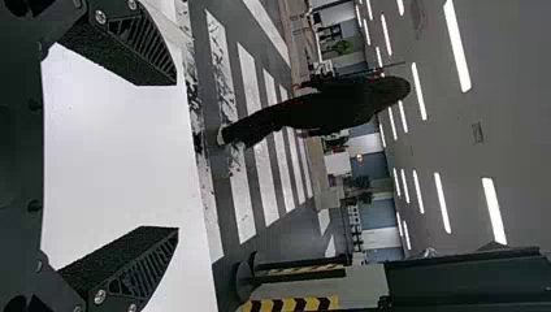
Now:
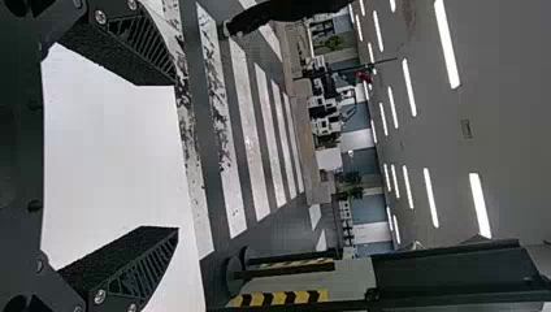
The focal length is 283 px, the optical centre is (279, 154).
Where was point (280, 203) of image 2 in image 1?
[288, 208]
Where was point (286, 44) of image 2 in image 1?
[294, 50]
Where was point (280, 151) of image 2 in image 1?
[288, 156]
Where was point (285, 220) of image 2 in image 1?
[293, 225]
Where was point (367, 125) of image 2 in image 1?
[375, 129]
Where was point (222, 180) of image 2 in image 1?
[232, 185]
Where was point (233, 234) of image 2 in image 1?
[242, 239]
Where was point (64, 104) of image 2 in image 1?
[79, 111]
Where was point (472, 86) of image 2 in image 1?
[483, 89]
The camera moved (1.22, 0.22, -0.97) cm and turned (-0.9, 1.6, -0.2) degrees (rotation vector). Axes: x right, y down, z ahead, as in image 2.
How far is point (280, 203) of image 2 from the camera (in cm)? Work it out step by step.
Same point in image 1: (288, 208)
Lens distortion: small
Without the rotation = (288, 208) rotated by (0.9, -1.6, 0.2) degrees = (280, 203)
Disparity in x = 280 - 280 = 0 px, too small to triangulate
Depth ≈ 432.2 cm
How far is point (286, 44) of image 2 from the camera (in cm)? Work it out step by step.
Same point in image 1: (294, 50)
Lens distortion: small
Without the rotation = (294, 50) rotated by (0.9, -1.6, 0.2) degrees = (287, 45)
Disparity in x = 287 - 286 = 1 px, too small to triangulate
Depth ≈ 676.5 cm
